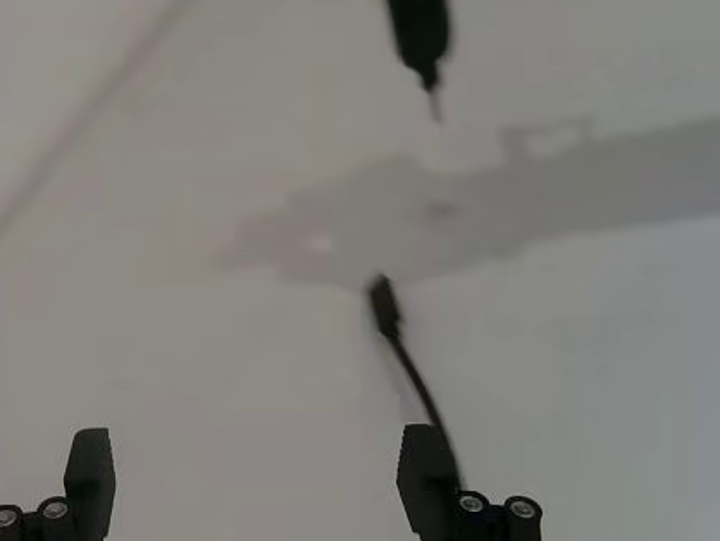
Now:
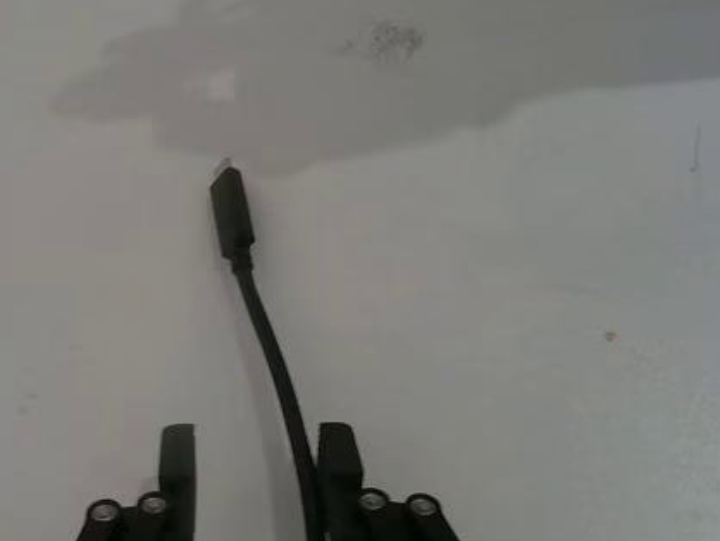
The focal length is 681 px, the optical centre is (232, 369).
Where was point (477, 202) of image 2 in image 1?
[498, 308]
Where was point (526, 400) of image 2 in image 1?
[542, 420]
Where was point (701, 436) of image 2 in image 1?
[661, 436]
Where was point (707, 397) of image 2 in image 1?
[661, 413]
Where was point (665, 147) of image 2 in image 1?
[619, 273]
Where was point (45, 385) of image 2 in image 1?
[214, 426]
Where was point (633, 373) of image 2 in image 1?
[611, 402]
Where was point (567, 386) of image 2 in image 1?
[569, 411]
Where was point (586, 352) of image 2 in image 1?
[579, 391]
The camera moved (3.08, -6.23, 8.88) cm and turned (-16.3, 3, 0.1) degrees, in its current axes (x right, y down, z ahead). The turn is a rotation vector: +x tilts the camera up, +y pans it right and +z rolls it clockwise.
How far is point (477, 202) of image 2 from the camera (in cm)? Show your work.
In image 1: (498, 308)
Lens distortion: small
Without the rotation = (498, 308) rotated by (16.3, -3, -0.1) degrees = (474, 105)
Parallax in y = 105 - 202 = -97 px
Pixels from centre = 105 - 369 = -264 px
Depth = (focal length * move down - pixels from centre * move ahead) / parallax = (681 * (-6.23) - (-264) * 8.88) / (-97) = (-4242.63 - (-2344.32)) / (-97) = -1898.31 / (-97) = 19.6 cm
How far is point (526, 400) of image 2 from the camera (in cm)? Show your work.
In image 1: (542, 420)
Lens distortion: small
Without the rotation = (542, 420) rotated by (16.3, -3, -0.1) degrees = (505, 225)
Parallax in y = 225 - 400 = -175 px
Pixels from centre = 225 - 369 = -144 px
Depth = (focal length * move down - pixels from centre * move ahead) / parallax = (681 * (-6.23) - (-144) * 8.88) / (-175) = (-4242.63 - (-1278.72)) / (-175) = -2963.91 / (-175) = 16.9 cm
